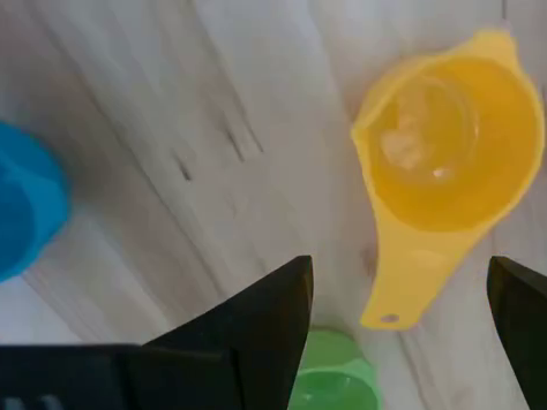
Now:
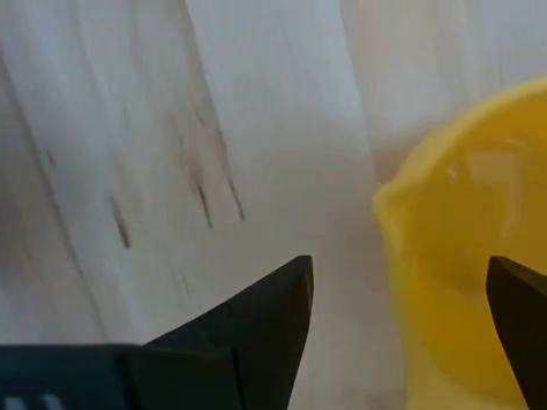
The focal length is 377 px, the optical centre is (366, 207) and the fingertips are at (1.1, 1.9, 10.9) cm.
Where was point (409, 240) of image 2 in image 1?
[374, 159]
